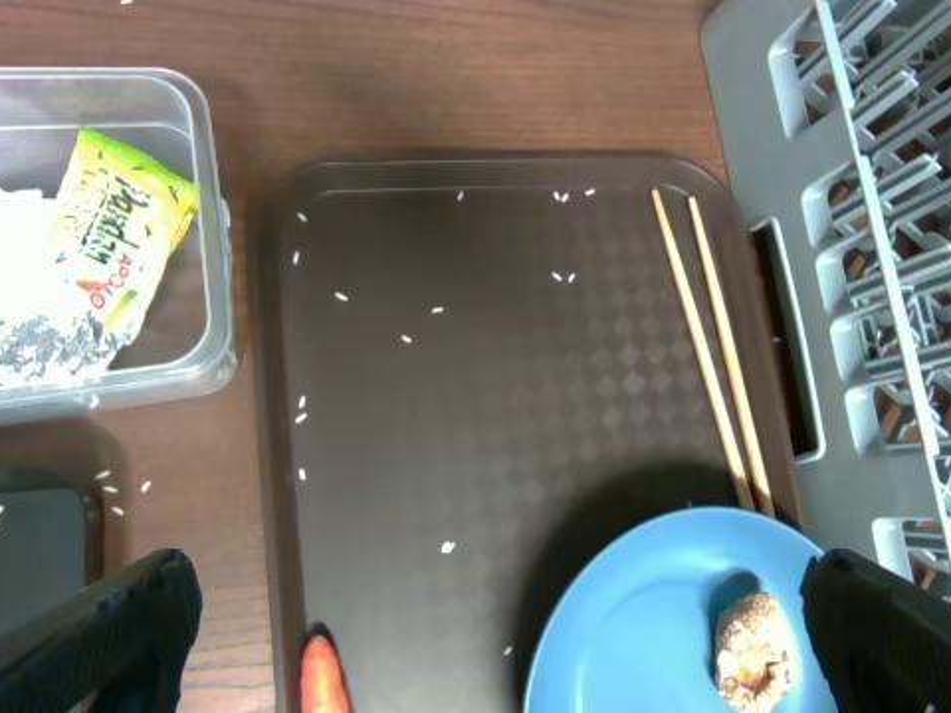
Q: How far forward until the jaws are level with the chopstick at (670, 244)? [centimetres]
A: 33 cm.
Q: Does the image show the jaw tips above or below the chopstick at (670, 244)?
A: Below.
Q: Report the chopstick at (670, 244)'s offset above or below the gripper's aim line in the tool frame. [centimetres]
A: 4 cm down.
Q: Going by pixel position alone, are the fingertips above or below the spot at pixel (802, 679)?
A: Above.
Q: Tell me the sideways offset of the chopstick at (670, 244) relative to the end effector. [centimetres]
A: 10 cm right.
